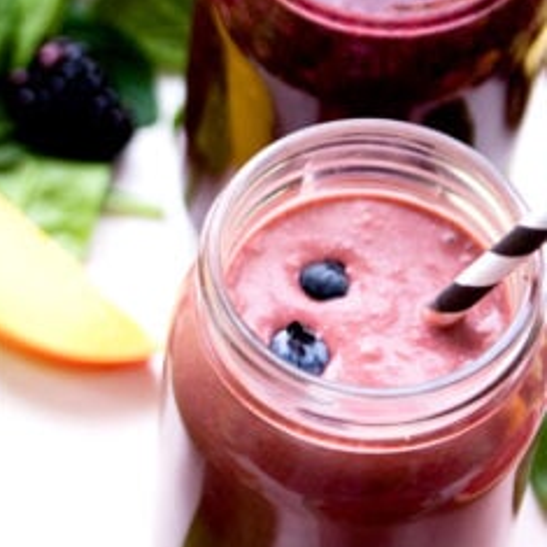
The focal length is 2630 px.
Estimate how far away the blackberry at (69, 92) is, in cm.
68.6
